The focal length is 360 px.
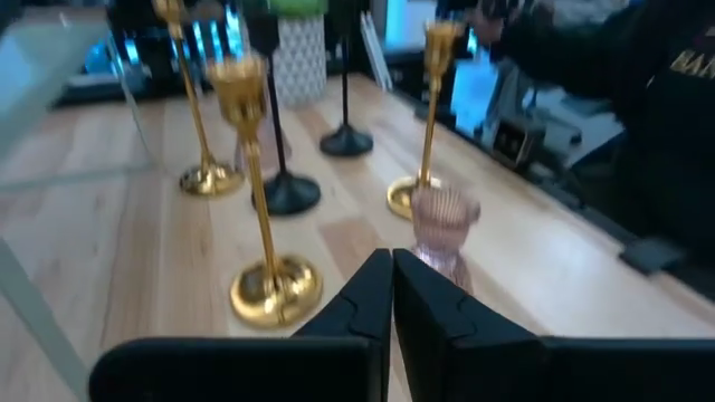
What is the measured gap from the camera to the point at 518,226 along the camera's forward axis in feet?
1.088

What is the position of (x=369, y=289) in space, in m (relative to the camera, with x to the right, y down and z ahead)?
(0.002, 0.018, 0.077)

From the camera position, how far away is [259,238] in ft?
1.043

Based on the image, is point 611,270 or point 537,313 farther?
point 611,270

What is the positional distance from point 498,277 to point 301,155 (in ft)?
0.898

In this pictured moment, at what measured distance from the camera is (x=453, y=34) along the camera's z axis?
26.7 cm

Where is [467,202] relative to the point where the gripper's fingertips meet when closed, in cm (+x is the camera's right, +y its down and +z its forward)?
(5.1, -2.1, 9.7)

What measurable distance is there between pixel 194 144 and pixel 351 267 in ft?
1.005

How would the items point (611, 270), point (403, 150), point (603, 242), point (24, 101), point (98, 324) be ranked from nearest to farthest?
point (24, 101) < point (98, 324) < point (611, 270) < point (603, 242) < point (403, 150)

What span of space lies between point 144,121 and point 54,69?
1.211 ft

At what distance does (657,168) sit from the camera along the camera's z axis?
1.158ft

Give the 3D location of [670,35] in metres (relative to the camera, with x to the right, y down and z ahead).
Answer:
(0.297, -0.163, 0.342)

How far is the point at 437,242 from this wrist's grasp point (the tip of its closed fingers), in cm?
10.5

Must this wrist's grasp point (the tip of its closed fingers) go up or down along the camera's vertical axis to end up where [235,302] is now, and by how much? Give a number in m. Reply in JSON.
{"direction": "down", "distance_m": 0.048}

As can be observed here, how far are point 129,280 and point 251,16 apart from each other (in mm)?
221

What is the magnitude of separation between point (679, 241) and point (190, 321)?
40.0 cm

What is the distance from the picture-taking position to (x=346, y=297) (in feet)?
0.239

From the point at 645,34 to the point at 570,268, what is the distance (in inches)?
10.27

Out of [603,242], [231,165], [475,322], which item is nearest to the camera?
[475,322]

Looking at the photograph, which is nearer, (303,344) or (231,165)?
(303,344)

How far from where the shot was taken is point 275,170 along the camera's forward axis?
1.368ft

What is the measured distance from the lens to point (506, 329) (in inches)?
2.37

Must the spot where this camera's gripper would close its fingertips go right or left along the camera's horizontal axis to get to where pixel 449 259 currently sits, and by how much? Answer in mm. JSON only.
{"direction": "right", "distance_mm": 44}

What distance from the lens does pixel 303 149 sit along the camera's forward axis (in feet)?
1.521

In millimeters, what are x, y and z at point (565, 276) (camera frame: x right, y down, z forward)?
(160, 55, 280)

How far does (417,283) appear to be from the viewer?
81mm

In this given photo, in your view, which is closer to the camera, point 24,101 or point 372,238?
point 24,101
